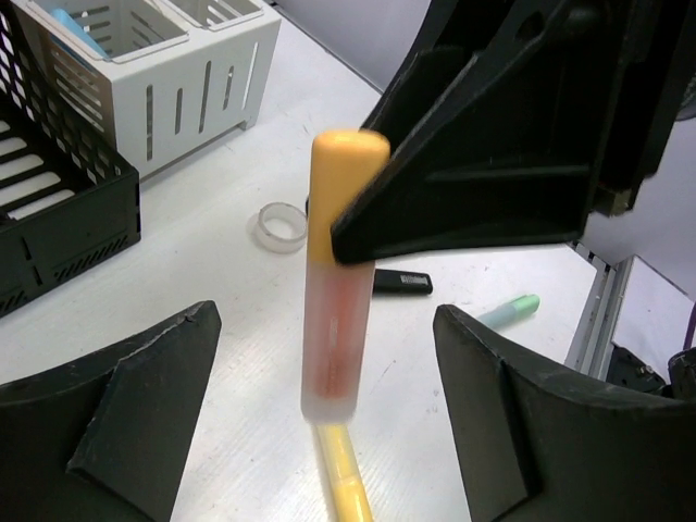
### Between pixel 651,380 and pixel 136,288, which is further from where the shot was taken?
pixel 651,380

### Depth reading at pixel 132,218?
~33.7cm

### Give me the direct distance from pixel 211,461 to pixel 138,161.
~24.9cm

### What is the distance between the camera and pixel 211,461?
~30.2cm

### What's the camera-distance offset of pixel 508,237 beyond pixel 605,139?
~2.1cm

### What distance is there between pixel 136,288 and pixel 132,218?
~5.8cm

